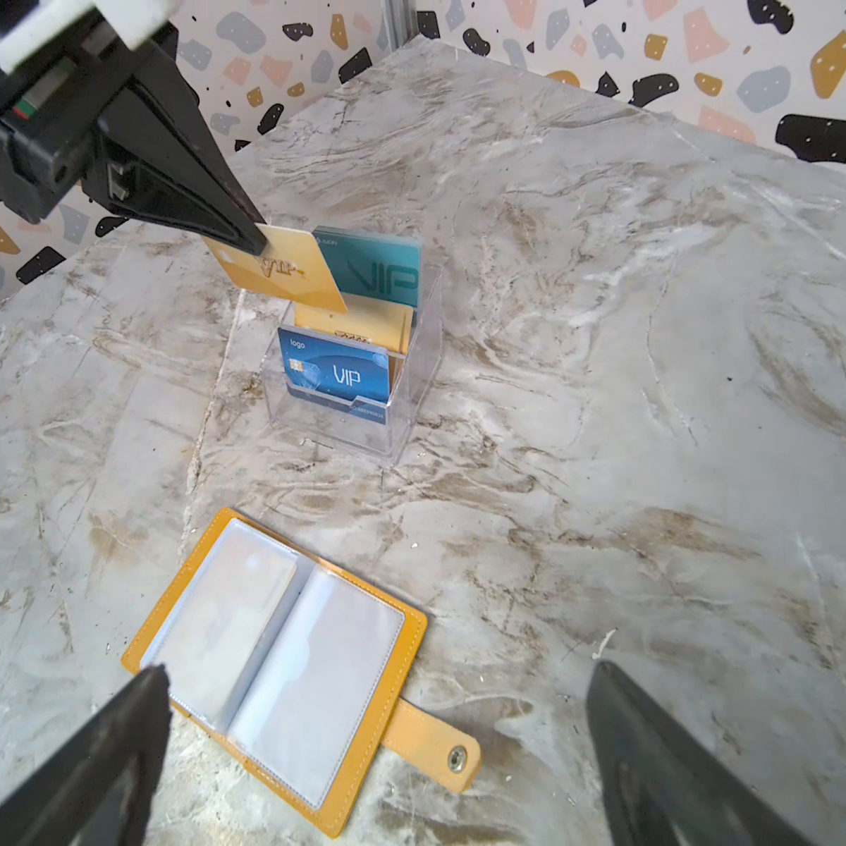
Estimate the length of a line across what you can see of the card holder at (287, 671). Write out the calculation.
Actual size: about 19.8 cm
Edges: (182, 567), (456, 791)
Size in the image = sqrt((456 - 182)^2 + (791 - 567)^2) = 354 px
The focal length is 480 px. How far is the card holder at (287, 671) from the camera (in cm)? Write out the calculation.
Depth = focal length * actual size / size in the image = 480 * 19.8 / 354 = 26.8 cm
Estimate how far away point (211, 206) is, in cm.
22.2
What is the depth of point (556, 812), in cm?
21.4
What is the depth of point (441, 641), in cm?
26.0
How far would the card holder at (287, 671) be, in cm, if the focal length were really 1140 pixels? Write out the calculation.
Depth = focal length * actual size / size in the image = 1140 * 19.8 / 354 = 63.8 cm
